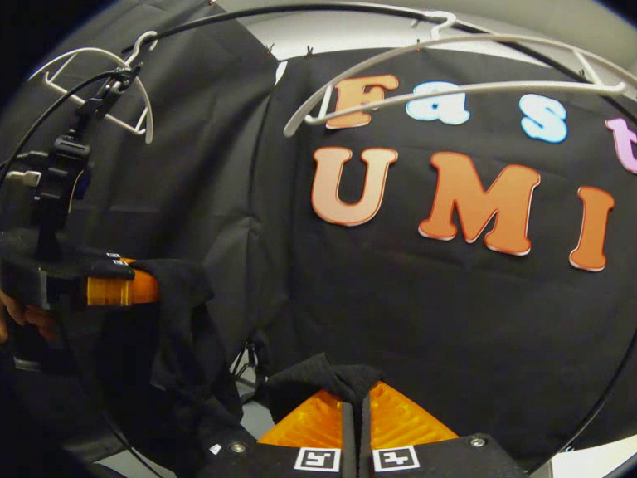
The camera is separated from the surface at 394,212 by 91.9 cm.
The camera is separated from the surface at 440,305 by 78.4 cm.
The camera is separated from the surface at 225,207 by 102.5 cm.
